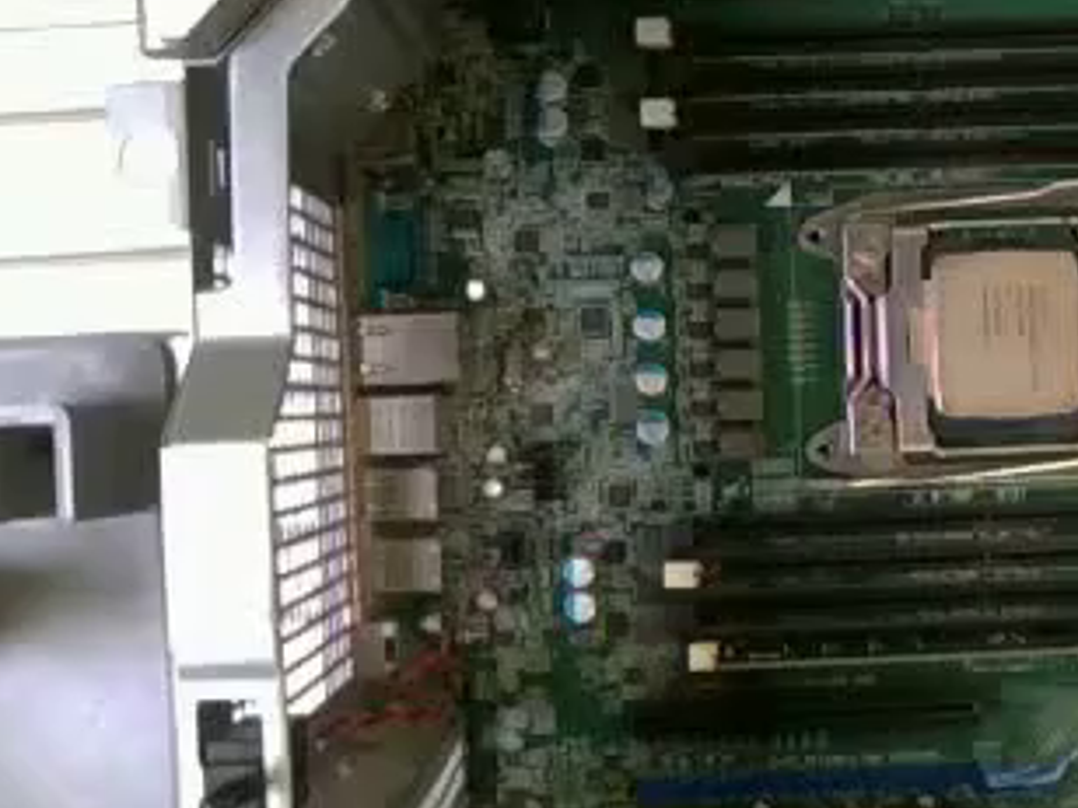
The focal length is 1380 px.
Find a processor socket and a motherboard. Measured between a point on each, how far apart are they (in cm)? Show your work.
Processor socket: pixel (1002, 313), depth ≈ 35.2 cm
Motherboard: pixel (971, 421), depth ≈ 35.5 cm
Difference in the image plane ≈ 2.9 cm
Depth difference = 35.5 - 35.2 = 0.3 cm
Total distance = sqrt(difference in the image plane^2 + depth difference^2) = sqrt(2.9^2 + 0.3^2) = 2.9 cm
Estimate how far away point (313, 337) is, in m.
0.294
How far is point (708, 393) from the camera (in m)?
0.359
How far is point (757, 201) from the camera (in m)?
0.359
